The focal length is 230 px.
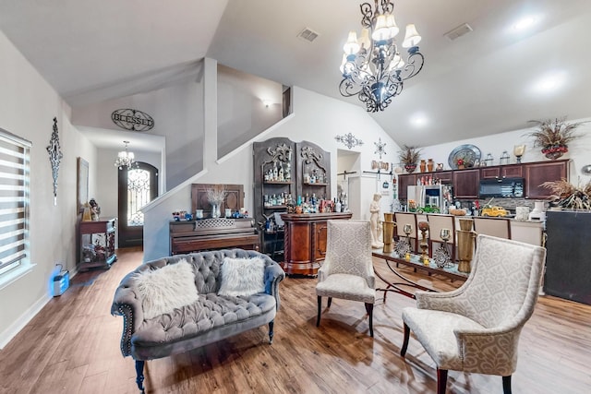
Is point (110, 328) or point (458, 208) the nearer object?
point (110, 328)

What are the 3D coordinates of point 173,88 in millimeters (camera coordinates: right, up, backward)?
(-2862, 2549, -5430)

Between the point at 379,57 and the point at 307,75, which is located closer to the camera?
the point at 379,57

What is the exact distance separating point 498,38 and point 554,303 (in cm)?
412

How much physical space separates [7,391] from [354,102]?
7.12m

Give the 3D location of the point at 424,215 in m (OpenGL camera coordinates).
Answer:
(2.51, -0.36, -4.52)

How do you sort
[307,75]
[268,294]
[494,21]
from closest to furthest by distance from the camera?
[268,294] < [494,21] < [307,75]

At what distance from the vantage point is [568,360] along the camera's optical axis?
2010mm

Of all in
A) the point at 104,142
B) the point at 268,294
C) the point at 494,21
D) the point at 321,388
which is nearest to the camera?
the point at 321,388

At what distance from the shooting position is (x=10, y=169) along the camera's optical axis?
8.13 ft

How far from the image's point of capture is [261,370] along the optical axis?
6.30 ft

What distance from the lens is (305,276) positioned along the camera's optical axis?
4215 millimetres

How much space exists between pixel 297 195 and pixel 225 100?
2.95 meters

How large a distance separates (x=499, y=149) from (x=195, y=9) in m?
7.05

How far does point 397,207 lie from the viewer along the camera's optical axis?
24.3 ft

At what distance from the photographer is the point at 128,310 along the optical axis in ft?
5.53

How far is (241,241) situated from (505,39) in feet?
18.4

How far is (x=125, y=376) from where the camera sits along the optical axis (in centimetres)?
186

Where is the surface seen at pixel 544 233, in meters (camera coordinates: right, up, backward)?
(3.65, -0.54, -3.40)

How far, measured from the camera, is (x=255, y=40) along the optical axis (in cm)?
380

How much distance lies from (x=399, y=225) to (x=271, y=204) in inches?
107

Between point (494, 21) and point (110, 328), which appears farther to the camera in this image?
point (494, 21)

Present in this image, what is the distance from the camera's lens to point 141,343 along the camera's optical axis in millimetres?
1629
